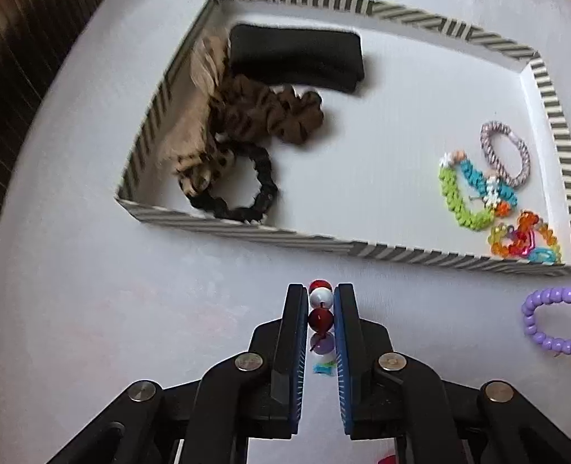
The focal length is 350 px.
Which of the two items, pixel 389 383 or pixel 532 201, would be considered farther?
pixel 532 201

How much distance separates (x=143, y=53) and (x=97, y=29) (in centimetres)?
9.4

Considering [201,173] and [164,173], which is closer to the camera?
[201,173]

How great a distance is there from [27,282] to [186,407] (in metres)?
0.217

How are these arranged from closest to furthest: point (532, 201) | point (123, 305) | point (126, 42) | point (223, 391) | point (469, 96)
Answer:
point (223, 391), point (123, 305), point (532, 201), point (469, 96), point (126, 42)

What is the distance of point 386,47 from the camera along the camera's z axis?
0.282 metres

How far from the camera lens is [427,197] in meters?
0.234

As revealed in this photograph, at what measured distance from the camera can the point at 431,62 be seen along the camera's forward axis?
27.8cm

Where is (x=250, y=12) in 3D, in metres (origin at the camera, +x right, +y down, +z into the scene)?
(-0.040, -0.214, 0.291)

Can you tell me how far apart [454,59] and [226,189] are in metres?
0.253

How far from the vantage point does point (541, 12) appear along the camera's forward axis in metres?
0.282

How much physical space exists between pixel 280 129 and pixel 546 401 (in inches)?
11.14

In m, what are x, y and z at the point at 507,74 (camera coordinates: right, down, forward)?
(0.230, -0.163, 0.279)

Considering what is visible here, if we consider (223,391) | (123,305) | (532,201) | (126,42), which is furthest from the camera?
(126,42)

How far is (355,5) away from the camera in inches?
10.43

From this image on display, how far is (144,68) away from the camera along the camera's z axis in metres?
0.277

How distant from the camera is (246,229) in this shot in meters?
0.197

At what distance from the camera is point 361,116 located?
25.6cm

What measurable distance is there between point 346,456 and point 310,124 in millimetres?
221

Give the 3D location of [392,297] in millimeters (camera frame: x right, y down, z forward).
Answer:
(67, 43, 211)

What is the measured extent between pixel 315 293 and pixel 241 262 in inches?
3.80

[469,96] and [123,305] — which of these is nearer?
[123,305]

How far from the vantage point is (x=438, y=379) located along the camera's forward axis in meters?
0.073
